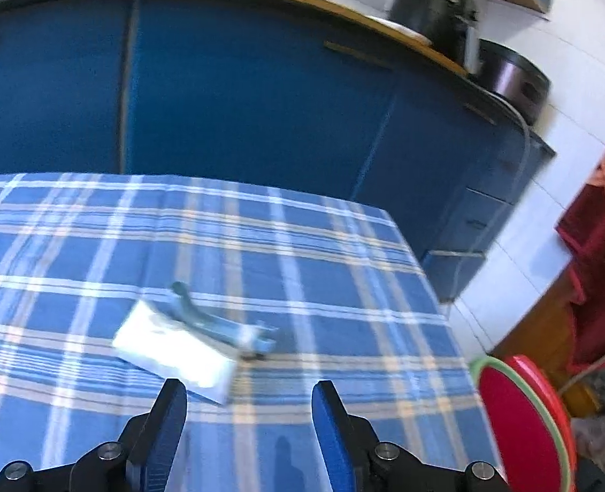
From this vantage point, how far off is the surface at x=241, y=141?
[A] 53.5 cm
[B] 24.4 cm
A

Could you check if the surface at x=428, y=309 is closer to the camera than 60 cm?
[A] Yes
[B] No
A

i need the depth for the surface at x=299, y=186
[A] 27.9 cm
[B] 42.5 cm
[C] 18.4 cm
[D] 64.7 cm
D

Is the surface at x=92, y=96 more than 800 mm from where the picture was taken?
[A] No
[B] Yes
A

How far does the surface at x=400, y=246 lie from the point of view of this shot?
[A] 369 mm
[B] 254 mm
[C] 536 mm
A

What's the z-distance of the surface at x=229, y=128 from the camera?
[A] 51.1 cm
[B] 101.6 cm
A

